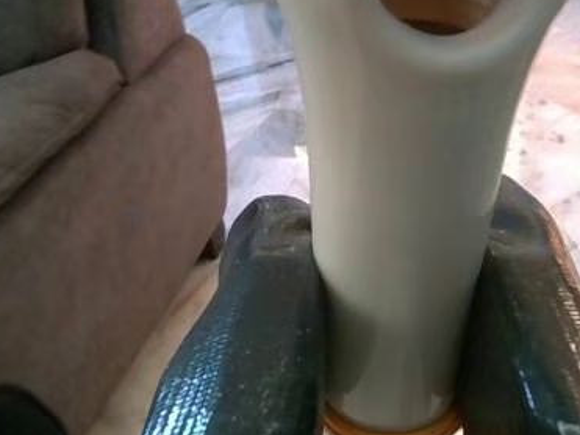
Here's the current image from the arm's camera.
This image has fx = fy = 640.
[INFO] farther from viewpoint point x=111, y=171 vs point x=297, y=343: point x=111, y=171
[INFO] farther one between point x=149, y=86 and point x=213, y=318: point x=149, y=86
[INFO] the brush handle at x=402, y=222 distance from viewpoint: 66 millimetres
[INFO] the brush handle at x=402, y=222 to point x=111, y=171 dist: 895 millimetres
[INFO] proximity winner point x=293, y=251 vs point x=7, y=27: point x=293, y=251
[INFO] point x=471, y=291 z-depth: 76 millimetres
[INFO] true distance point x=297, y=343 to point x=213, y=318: 10 millimetres
